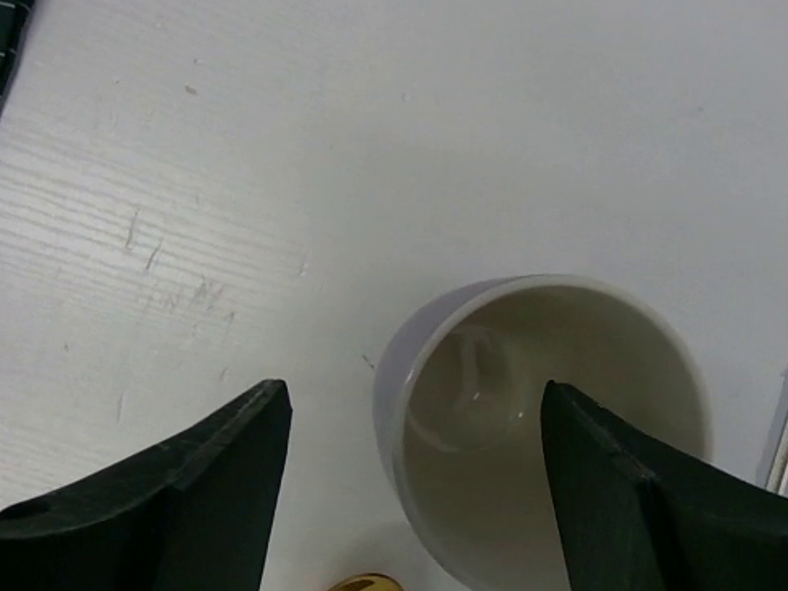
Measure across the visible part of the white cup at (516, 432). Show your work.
True span ~ 7.9 cm
Endpoints: (419, 535), (640, 303)
Span in the image = sqrt((640 - 419)**2 + (535 - 303)**2) = 320 px
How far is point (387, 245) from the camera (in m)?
0.249
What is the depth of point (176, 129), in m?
0.234
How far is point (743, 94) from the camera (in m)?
0.279
